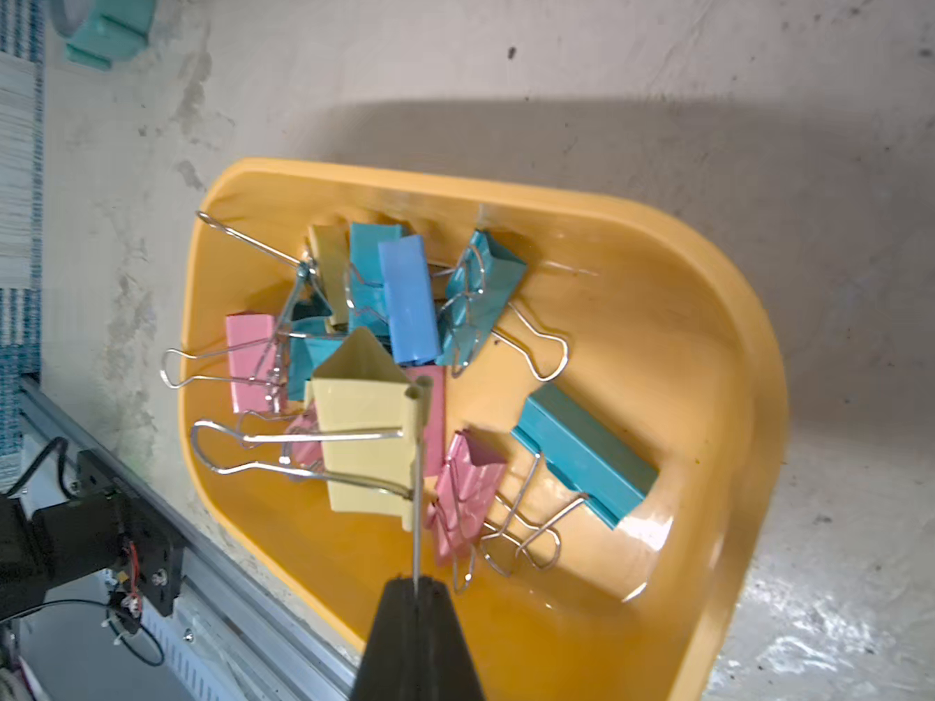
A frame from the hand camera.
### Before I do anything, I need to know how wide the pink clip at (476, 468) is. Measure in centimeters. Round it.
Approximately 2cm

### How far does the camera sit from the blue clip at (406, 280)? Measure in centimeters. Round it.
Approximately 20cm

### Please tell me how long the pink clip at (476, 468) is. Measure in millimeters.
Approximately 53mm

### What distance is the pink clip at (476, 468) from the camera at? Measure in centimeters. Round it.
Approximately 20cm

